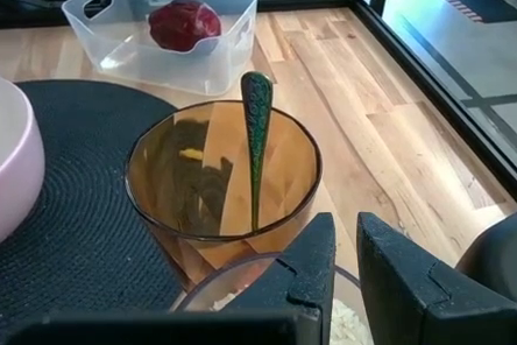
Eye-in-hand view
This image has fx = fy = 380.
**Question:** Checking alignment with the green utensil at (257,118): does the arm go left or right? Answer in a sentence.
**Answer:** To bring the tool in line with the green utensil at (257,118), nudge it left.

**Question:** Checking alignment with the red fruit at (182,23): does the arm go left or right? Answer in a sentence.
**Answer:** To bring the tool in line with the red fruit at (182,23), nudge it left.

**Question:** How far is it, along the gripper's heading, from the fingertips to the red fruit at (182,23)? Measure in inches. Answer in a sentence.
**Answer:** In the pointing direction, the distance still to close between the jaws and the red fruit at (182,23) is 15.6 inches.

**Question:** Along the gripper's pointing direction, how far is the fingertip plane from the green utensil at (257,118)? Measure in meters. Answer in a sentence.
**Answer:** Along where the gripper points, the separation between its tips and the green utensil at (257,118) is 0.105 meters.

